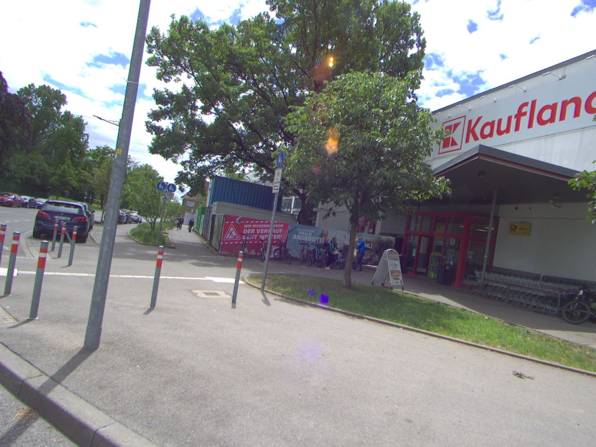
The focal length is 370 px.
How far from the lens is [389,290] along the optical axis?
497 inches

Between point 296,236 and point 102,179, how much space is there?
71.3ft

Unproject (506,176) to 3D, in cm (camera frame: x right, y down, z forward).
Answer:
(707, -155, 1225)

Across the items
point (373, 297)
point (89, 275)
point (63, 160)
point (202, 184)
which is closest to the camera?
point (89, 275)

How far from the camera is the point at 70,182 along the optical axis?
56.3 meters

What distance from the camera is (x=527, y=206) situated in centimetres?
1669

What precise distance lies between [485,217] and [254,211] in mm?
15734

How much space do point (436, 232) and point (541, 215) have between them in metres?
7.13

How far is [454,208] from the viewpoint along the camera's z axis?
69.3 ft

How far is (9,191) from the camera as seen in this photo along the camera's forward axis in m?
49.2

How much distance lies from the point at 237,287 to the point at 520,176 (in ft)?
32.1

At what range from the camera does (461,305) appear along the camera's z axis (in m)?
11.1

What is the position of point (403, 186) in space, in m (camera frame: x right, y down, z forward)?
(2.78, -0.92, 9.56)

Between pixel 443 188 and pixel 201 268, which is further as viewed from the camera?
pixel 201 268

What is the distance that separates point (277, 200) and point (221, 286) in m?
24.5

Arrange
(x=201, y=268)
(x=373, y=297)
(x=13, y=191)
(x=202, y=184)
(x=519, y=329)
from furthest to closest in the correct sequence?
(x=13, y=191), (x=202, y=184), (x=201, y=268), (x=373, y=297), (x=519, y=329)

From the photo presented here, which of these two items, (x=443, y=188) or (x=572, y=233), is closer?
(x=443, y=188)

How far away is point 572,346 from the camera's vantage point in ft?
21.6

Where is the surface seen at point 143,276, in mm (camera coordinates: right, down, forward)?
(-3650, 1230, 8845)

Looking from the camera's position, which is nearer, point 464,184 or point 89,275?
point 89,275

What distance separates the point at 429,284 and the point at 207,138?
13494 mm

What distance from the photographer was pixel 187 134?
20059 millimetres

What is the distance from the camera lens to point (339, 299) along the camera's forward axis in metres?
8.59
